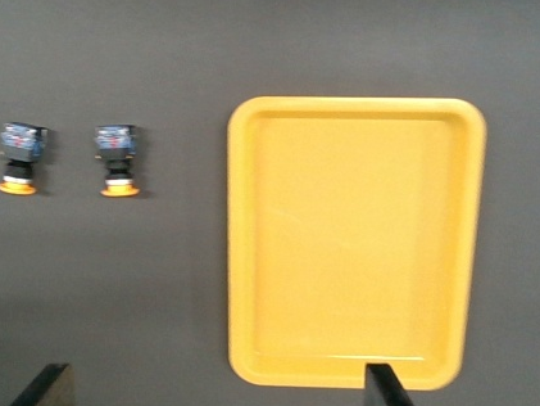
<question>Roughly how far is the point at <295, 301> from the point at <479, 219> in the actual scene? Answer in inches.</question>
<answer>About 9.0in, straight-line.</answer>
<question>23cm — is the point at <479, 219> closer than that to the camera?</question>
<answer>No.</answer>
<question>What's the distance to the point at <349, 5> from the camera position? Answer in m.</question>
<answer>Around 0.529m.</answer>
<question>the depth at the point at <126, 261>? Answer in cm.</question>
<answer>Looks like 59.0cm.</answer>
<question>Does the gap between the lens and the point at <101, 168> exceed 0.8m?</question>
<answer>No.</answer>
